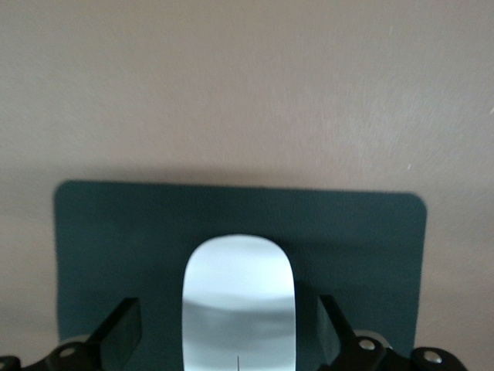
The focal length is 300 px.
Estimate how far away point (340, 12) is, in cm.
15.1
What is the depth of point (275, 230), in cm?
16.5
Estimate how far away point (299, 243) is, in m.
0.166
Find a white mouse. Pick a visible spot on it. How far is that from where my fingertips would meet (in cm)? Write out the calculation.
Where the fingertips would meet: at (230, 301), depth: about 16.4 cm
White mouse: at (238, 297), depth: about 15.2 cm
Ahead = object depth - fingertip depth = 15.2 - 16.4 = -1.2 cm
Right of the fingertips: about 0.5 cm
Down from the fingertips: about -0.7 cm
Total distance = sqrt(ahead^2 + right^2 + down^2) = sqrt((-1.2)^2 + 0.5^2 + (-0.7)^2) = 1.5 cm
